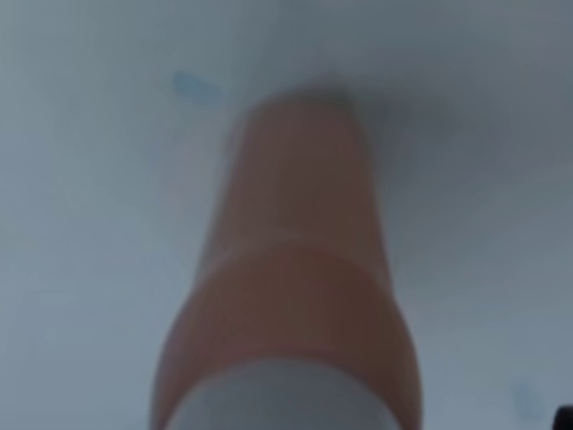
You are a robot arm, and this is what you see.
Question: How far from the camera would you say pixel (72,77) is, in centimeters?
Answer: 20.1 cm

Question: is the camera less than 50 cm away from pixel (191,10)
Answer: yes

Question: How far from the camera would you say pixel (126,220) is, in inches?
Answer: 8.3 in

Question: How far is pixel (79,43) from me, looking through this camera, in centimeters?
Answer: 19.8 cm

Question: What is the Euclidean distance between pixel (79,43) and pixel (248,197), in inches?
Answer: 2.8 in

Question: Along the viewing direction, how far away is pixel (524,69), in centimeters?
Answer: 20.5 cm

